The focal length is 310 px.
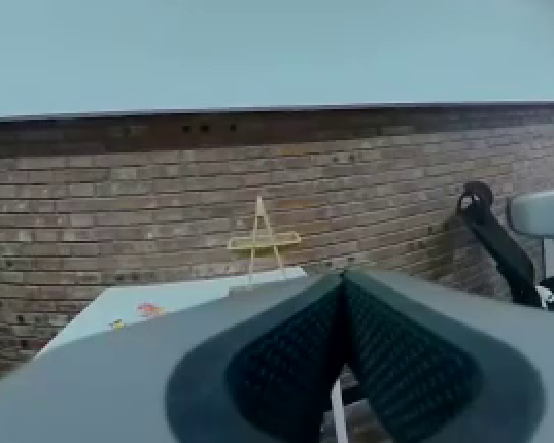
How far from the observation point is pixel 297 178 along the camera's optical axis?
4.447ft

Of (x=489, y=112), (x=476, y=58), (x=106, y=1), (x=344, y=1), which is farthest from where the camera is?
(x=489, y=112)

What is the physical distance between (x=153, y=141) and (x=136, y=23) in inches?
18.76

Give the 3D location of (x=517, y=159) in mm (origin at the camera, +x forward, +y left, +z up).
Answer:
(1562, -1486, 299)

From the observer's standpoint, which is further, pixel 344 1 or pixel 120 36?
pixel 344 1

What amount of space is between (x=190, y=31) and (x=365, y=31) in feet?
2.547

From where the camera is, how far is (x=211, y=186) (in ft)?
4.282

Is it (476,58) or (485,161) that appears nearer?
(476,58)

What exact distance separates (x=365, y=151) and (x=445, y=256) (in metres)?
0.716

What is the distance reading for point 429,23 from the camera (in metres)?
1.227

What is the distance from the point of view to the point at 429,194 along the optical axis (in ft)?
4.816

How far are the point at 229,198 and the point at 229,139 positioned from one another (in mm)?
249

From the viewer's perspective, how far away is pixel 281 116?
1312 millimetres

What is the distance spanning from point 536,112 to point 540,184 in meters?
0.507

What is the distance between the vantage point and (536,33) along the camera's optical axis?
53.66 inches

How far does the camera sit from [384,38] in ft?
3.942

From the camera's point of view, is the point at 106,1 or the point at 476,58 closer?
the point at 106,1

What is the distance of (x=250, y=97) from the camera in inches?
45.19

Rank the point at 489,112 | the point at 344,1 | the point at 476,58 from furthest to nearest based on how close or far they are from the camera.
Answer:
the point at 489,112 → the point at 476,58 → the point at 344,1

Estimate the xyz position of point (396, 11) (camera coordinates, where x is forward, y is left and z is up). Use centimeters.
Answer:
(119.3, -56.5, 100.4)

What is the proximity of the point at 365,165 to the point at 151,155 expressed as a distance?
0.939m

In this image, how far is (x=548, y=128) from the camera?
5.244 ft

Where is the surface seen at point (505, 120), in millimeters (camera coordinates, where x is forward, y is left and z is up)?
(1521, -1403, 549)
